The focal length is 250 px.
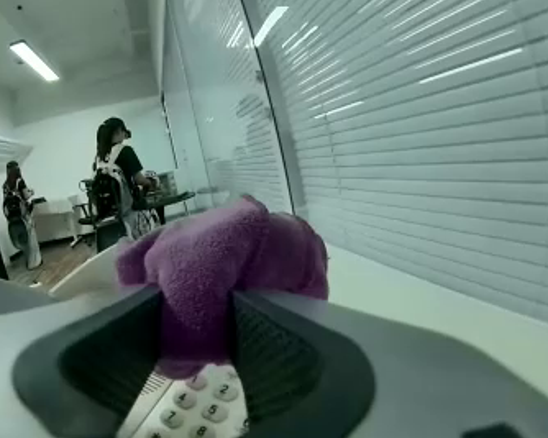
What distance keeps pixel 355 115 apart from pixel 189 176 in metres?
2.373

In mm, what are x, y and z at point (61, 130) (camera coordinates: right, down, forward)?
(-3838, -1497, 3212)

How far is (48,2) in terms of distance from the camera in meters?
1.425

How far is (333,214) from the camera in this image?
1.983 ft

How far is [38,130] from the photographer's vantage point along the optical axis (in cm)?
299.8

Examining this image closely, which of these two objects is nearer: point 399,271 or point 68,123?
point 399,271

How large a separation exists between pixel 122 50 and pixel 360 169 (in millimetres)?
5061

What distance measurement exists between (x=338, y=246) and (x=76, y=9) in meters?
4.054

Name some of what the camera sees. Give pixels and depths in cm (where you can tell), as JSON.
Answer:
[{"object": "cloth", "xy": [222, 266], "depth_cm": 10.6}, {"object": "number keys", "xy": [187, 433]}]

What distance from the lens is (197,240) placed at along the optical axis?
107 mm

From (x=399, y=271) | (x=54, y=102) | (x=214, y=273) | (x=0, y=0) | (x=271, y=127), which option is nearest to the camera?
(x=214, y=273)

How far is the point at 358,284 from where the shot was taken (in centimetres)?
46.1

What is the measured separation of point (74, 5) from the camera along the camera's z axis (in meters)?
1.726

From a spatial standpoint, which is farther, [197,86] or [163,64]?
[163,64]

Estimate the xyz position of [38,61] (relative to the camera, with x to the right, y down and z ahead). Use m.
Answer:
(-3.027, -2.005, 1.826)

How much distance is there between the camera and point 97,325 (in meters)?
0.062

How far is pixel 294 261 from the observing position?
0.412 feet

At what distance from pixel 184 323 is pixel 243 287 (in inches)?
1.16
